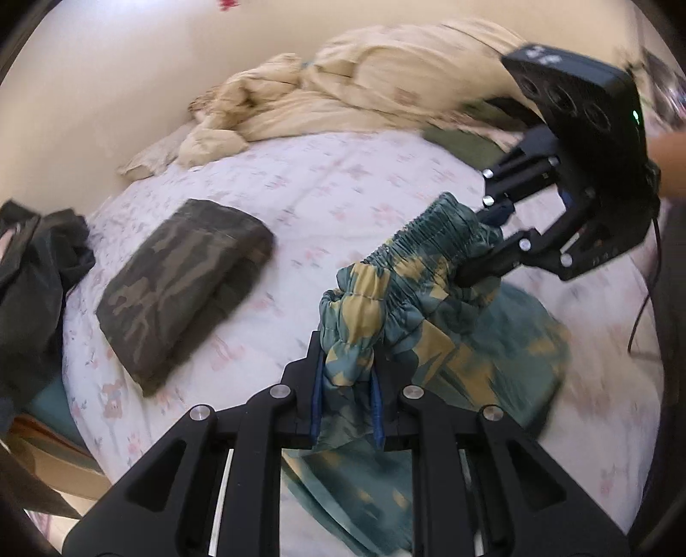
Q: what is distance of the spot at (549, 263) to the camera
A rough figure will do. Tell me briefly.
A: Maybe 12 centimeters.
Q: what is distance of the floral bedsheet at pixel (326, 180) to the camera
A rough figure will do. Tell me briefly.
A: Maybe 58 centimeters.
Q: what is distance of the teal-and-yellow patterned pants at pixel (412, 274) to the camera
A rough figure will do. Tell me briefly.
A: Maybe 15 centimeters.
Q: what is distance of the spot at (299, 106) to the camera
A rough figure will do. Tell me briefly.
A: Maybe 89 centimeters.
Q: what is distance of the spot at (392, 176) to the camera
A rough figure will do. Tell me briefly.
A: Maybe 52 centimeters.
Q: what is distance of the spot at (325, 433) to the camera
A rough figure will do. Tell me briefly.
A: Maybe 10 centimeters.
Q: Depth estimate for the spot at (528, 426), please. A rough figure will do. Tell me briefly.
A: Around 16 centimeters.
Q: The spot at (323, 473) vs the spot at (140, 139): is the first one farther from the camera?
A: nope
